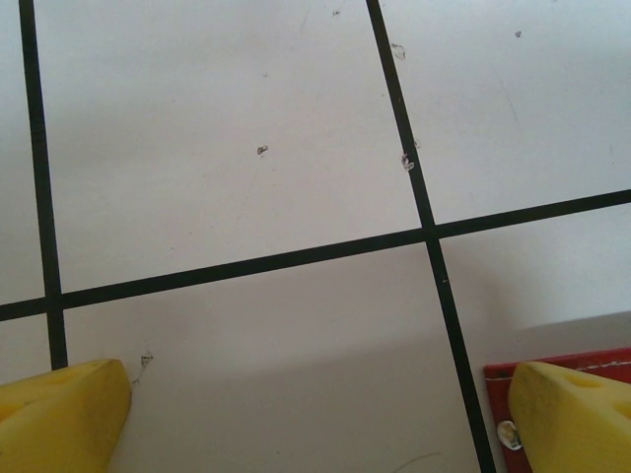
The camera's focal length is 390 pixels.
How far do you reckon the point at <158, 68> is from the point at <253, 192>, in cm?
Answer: 4.6
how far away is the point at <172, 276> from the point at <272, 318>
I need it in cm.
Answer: 2.8
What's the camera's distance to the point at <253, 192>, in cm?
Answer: 10.6
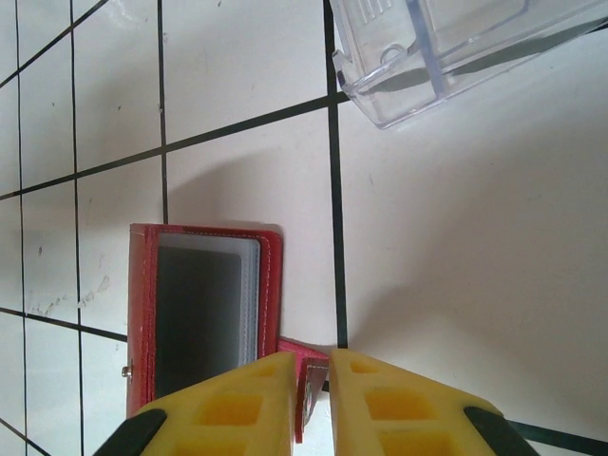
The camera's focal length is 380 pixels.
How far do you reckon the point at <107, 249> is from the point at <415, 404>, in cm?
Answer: 20.7
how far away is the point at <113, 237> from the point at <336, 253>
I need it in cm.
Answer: 15.2
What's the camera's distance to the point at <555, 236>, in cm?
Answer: 9.2
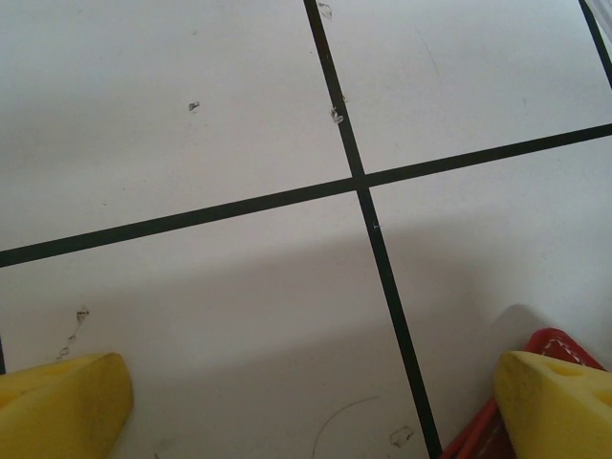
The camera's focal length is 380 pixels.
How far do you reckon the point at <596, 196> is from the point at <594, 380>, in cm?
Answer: 7.3
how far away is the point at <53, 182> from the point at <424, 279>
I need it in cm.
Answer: 10.4
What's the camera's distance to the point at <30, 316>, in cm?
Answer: 9.1
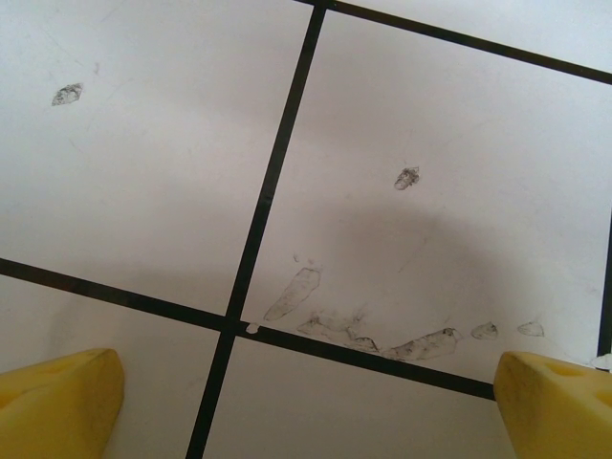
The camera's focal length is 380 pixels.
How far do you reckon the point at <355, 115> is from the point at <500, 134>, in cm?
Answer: 4.4
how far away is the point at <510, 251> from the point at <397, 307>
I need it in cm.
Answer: 3.6
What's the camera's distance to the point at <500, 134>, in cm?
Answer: 11.2
